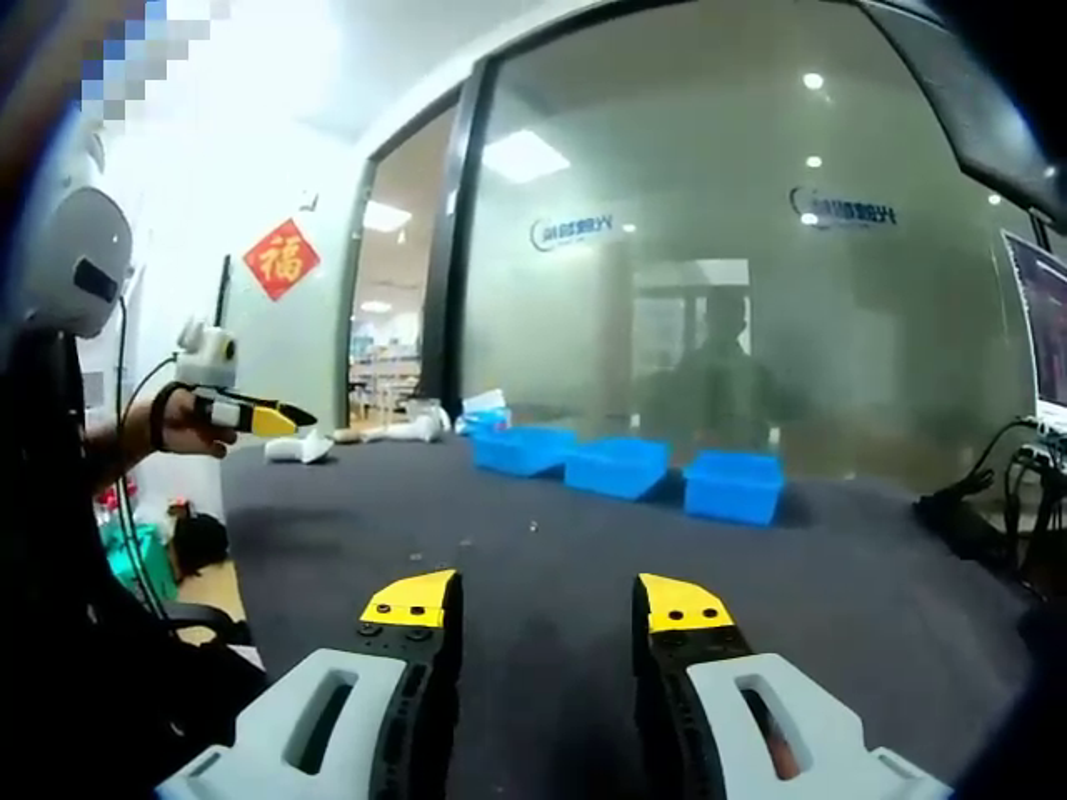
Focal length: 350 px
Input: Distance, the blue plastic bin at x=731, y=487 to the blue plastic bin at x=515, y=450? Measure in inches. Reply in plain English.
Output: roughly 12.2 inches
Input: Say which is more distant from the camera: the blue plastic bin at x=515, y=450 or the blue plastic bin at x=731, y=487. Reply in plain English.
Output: The blue plastic bin at x=515, y=450 is farther.
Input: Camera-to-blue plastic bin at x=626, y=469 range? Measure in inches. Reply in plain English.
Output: That's 17.1 inches.
